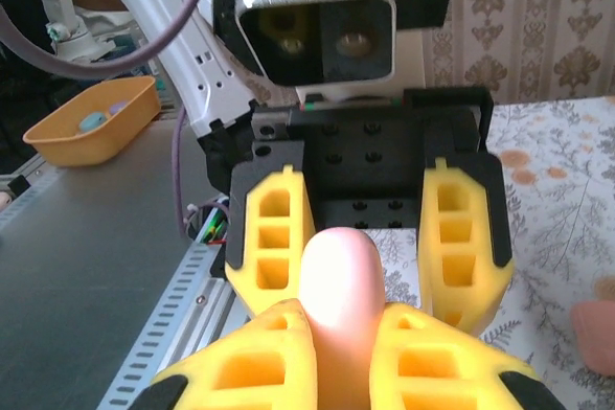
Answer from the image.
### For a student exercise: find the displacement, in the gripper frame, from the fingertips to the salmon rounded-rectangle block at 612,340. Give it in inches. Number only. Positive means left and up and forward.
-8.2, -6.8, 6.0

